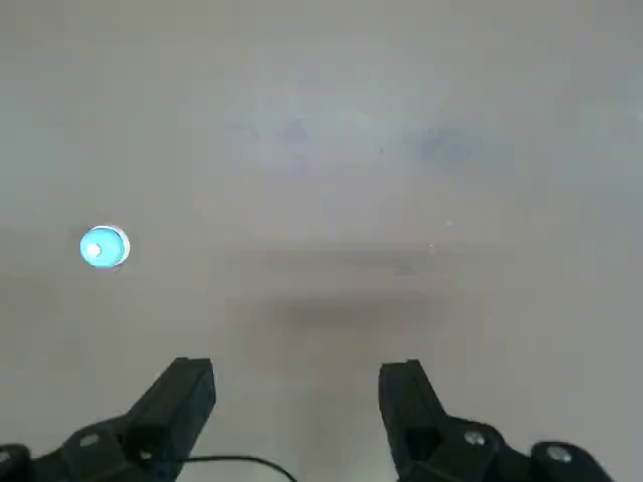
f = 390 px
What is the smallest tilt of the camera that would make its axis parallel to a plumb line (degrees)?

~9°.

